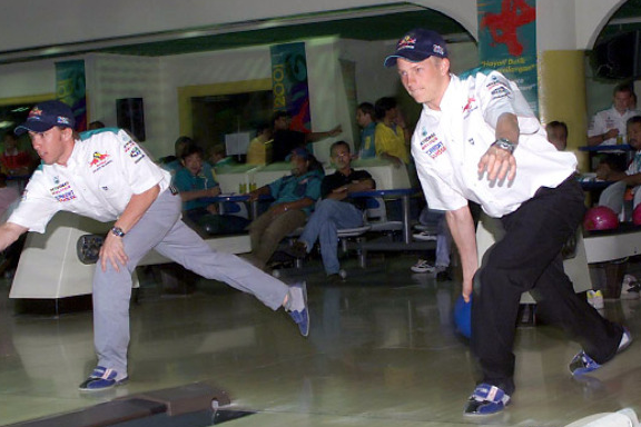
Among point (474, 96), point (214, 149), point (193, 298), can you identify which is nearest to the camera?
point (474, 96)

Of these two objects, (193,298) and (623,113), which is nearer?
(193,298)

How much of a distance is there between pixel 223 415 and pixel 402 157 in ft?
20.2

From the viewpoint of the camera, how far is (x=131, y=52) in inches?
651

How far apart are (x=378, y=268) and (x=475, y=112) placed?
20.7 feet

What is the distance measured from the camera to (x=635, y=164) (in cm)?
902

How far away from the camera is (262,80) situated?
16.5 m

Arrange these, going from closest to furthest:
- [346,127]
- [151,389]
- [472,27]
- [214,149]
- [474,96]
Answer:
[474,96], [151,389], [472,27], [214,149], [346,127]

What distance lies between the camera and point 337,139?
1564cm

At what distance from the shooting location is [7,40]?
42.9 ft

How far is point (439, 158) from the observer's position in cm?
391

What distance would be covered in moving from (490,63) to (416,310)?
343 cm

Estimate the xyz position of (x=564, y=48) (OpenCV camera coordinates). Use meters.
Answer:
(2.08, -1.41, 9.66)

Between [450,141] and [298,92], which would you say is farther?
[298,92]

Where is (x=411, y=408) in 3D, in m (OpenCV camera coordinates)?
(0.33, 0.72, 4.14)

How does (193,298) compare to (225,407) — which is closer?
(225,407)

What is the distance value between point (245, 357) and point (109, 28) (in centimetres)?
755

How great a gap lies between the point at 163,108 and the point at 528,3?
8805 millimetres

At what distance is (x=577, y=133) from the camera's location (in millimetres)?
9949

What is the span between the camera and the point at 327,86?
51.2 ft

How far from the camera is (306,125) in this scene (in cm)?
1559

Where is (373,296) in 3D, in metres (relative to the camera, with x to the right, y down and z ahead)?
(0.37, 0.58, 7.91)

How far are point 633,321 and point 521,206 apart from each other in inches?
97.4
